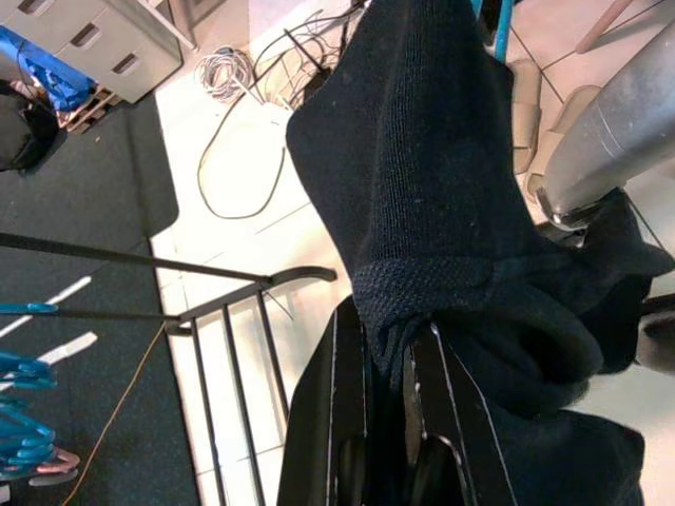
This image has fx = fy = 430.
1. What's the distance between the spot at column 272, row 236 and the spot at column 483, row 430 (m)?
Approximately 1.13 m.
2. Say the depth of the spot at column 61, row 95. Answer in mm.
Roughly 1516 mm from the viewpoint.
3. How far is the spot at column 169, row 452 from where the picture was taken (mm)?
1136 mm or so.
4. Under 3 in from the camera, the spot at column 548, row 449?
No.
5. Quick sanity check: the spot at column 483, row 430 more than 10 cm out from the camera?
No.
